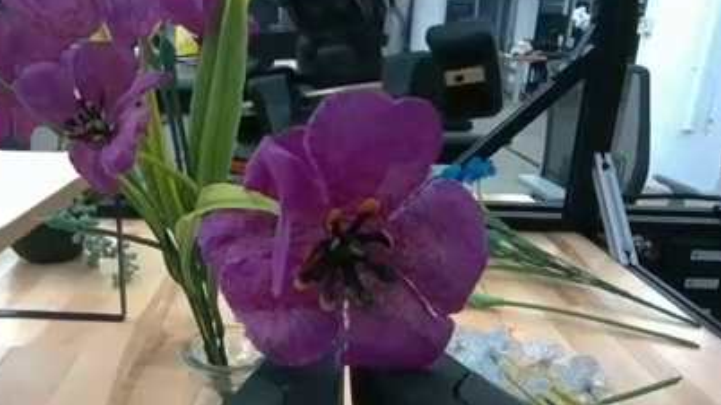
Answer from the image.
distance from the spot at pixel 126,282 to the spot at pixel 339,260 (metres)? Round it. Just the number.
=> 0.51
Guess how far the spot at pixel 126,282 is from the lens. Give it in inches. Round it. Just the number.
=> 21
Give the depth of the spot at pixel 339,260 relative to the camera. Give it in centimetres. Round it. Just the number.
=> 8
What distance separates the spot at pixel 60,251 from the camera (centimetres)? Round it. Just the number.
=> 57
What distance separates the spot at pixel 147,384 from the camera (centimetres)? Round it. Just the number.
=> 38
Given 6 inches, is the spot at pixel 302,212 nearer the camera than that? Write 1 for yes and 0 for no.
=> 1
